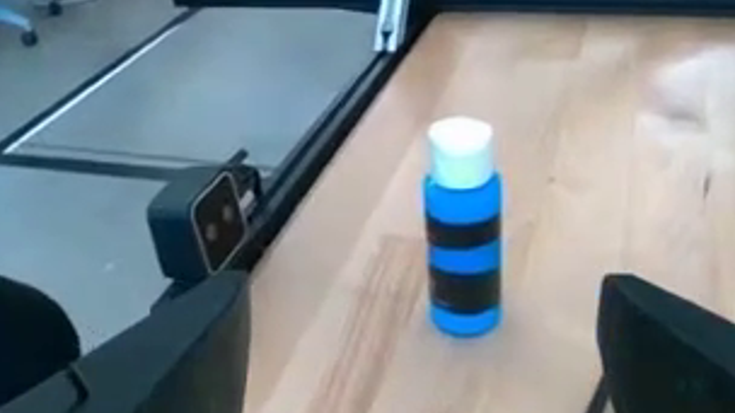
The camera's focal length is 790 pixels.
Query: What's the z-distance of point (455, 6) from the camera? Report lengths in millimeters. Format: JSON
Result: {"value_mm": 749}
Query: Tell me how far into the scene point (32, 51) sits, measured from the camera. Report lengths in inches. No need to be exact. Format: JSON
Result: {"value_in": 128}
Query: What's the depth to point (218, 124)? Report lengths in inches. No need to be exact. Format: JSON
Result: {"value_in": 98}
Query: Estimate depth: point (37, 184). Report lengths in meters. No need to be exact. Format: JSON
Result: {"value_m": 2.28}
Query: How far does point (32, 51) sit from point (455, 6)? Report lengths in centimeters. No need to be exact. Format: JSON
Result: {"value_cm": 296}
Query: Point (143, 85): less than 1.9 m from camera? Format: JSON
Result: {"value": false}
